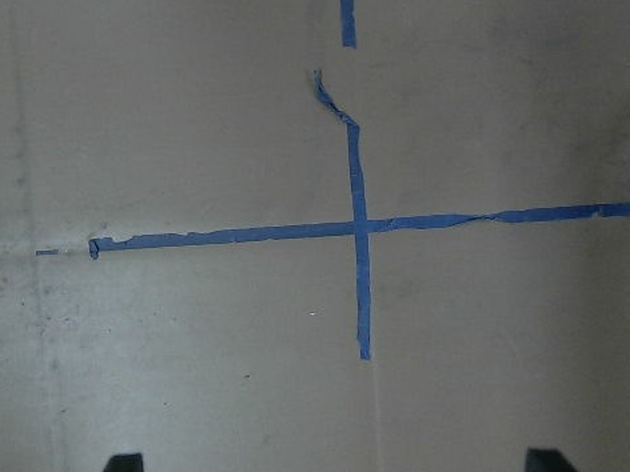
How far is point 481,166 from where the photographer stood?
1.534 ft

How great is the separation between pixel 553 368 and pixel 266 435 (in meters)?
0.226

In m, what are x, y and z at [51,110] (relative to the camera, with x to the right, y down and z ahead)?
(-0.199, -0.096, 0.459)

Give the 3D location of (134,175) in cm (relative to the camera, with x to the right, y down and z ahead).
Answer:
(-13.7, -4.6, 46.3)

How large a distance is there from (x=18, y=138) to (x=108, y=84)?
0.265ft

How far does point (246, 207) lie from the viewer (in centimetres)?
46.6

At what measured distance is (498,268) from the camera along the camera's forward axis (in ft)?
1.550

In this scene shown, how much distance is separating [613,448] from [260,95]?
1.252 feet

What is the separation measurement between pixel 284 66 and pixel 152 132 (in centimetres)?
11.1

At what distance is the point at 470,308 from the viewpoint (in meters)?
0.474

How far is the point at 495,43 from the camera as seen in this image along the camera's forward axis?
0.463m

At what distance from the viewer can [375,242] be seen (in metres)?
0.470

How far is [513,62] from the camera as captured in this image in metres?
0.464

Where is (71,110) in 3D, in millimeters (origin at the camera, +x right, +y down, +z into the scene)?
(-184, -95, 459)

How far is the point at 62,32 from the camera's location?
45.6cm

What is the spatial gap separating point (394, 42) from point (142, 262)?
0.826 feet

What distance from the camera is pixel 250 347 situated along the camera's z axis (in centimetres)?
47.3

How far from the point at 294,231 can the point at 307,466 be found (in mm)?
183
